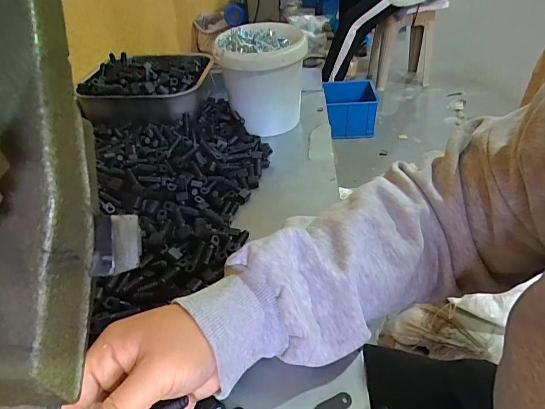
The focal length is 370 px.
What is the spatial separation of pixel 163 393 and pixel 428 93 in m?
2.583

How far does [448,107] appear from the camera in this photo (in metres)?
2.231

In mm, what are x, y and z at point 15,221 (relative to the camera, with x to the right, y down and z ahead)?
(-76, 5, 111)

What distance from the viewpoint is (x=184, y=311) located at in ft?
0.773

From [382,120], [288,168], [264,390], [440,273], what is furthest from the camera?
[382,120]

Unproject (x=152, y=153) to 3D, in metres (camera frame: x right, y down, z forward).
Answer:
(-0.143, -0.061, 0.443)

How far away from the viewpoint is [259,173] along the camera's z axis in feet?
1.528

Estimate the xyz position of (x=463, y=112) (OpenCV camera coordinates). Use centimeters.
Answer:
(111.4, -53.9, 217.8)

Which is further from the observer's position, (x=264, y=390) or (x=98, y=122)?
(x=98, y=122)

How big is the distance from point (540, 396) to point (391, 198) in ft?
0.520

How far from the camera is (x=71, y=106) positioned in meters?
0.118

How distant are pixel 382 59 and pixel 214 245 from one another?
7.886ft

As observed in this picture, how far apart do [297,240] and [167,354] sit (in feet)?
0.375

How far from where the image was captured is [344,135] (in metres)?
2.141

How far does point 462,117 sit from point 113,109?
7.018 feet

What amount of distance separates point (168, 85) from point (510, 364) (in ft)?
1.529

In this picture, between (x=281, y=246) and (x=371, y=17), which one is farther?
(x=371, y=17)

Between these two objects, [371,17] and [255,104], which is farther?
[371,17]

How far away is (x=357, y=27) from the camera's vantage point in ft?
7.394

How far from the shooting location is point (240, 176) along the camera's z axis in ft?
1.511

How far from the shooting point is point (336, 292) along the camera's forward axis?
10.30 inches

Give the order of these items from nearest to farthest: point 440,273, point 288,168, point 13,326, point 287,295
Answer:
point 13,326
point 287,295
point 440,273
point 288,168

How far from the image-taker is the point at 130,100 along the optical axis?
48.6 centimetres
